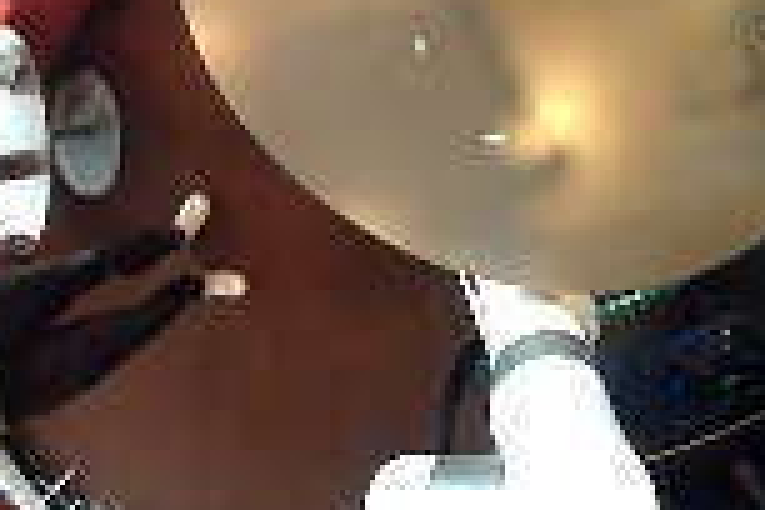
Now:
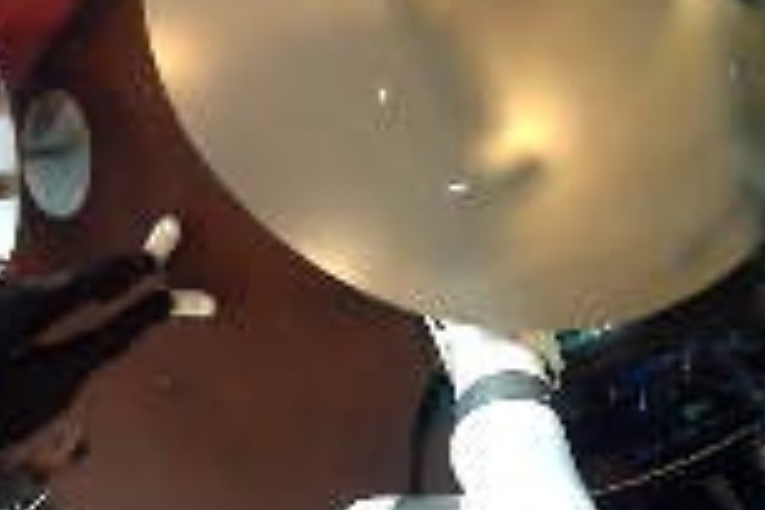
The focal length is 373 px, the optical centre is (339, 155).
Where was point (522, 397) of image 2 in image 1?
[563, 356]
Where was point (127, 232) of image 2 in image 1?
[157, 207]
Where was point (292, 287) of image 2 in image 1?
[326, 260]
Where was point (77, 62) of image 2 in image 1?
[106, 42]
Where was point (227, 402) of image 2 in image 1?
[255, 377]
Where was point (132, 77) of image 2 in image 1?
[163, 54]
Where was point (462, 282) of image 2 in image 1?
[501, 243]
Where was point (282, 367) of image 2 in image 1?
[310, 342]
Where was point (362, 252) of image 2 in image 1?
[401, 211]
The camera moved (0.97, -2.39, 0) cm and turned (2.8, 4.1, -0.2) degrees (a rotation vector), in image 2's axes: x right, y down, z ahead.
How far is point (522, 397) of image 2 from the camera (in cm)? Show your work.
In image 1: (563, 356)
Lens distortion: too large to triangulate
Depth by eye ≈ 25.0 cm
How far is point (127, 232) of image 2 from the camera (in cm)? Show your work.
In image 1: (157, 207)
Lens distortion: too large to triangulate
Depth by eye ≈ 142.0 cm
